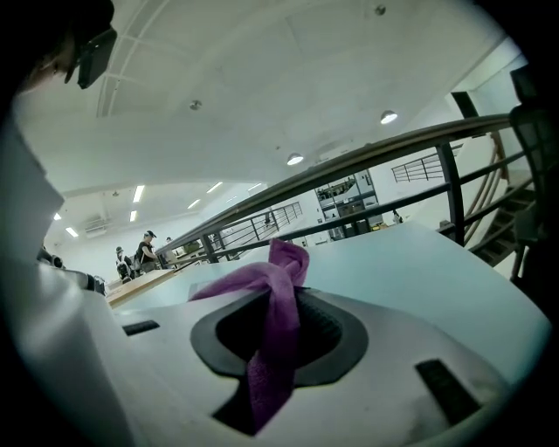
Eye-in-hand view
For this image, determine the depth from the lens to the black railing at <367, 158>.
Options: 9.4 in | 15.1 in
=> 15.1 in
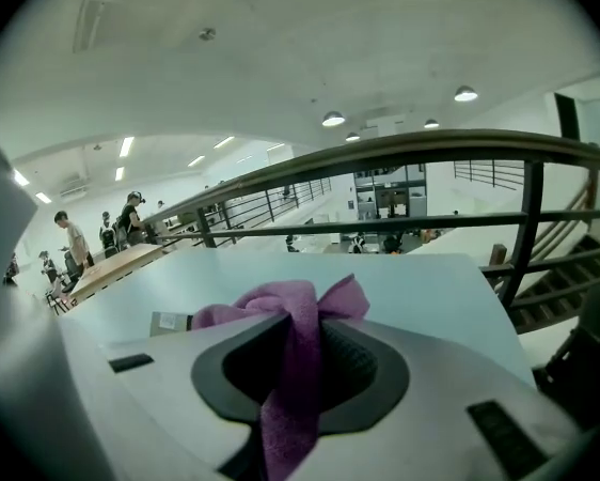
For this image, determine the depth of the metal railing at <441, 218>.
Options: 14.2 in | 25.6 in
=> 14.2 in
